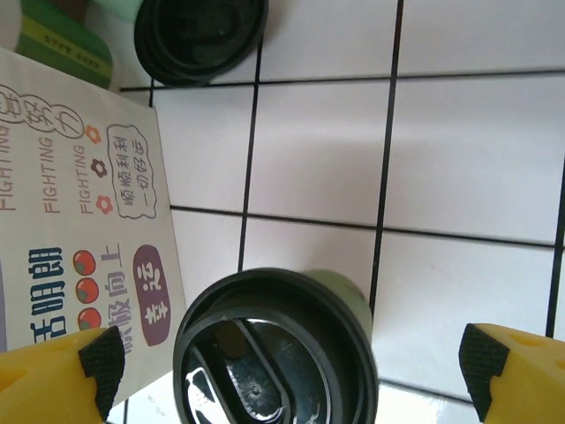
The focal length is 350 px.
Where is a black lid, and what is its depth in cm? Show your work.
Location: (271, 349)
Endpoints: (175, 346), (370, 346)
Size in the image = 370 - 175 = 195 px
True size: about 7.6 cm
Distance from the camera = focal length * true size / size in the image = 350 * 7.6 / 195 = 13.6 cm
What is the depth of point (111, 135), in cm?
24.6
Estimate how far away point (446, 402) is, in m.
0.216
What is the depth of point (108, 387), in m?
0.086
